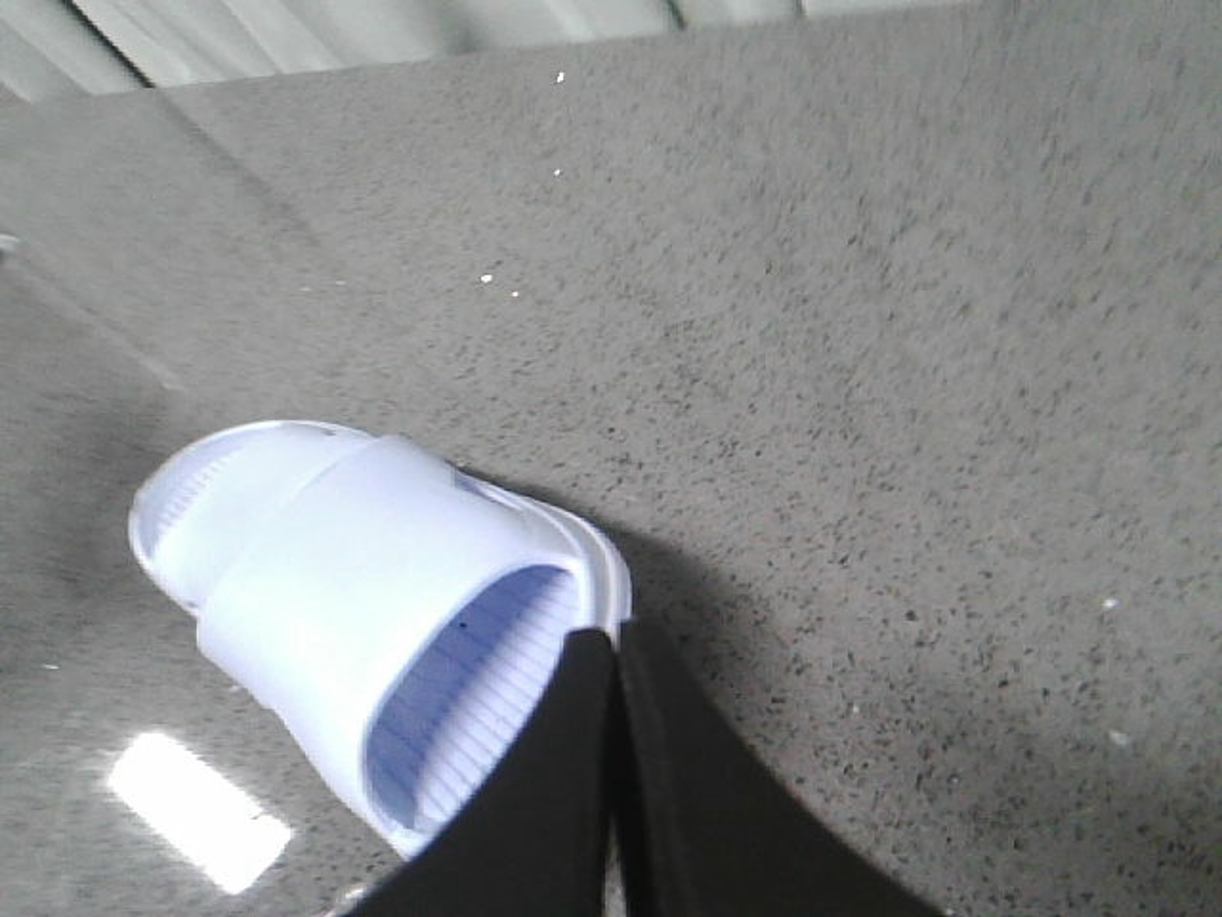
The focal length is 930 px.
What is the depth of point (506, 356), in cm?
43.0
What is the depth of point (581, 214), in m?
0.463
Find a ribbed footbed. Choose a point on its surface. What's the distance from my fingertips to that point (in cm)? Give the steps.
Where the fingertips would meet: pixel (623, 692), depth ~ 11.7 cm
Ribbed footbed: pixel (461, 705), depth ~ 25.8 cm
Forward = object depth - fingertip depth = 25.8 - 11.7 = 14.1 cm
Right of the fingertips ~ -4.4 cm
Down from the fingertips ~ 4.2 cm
Total distance = sqrt(forward**2 + right**2 + down**2) = sqrt(14.1**2 + (-4.4)**2 + 4.2**2) = 15.4 cm
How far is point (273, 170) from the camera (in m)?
0.646
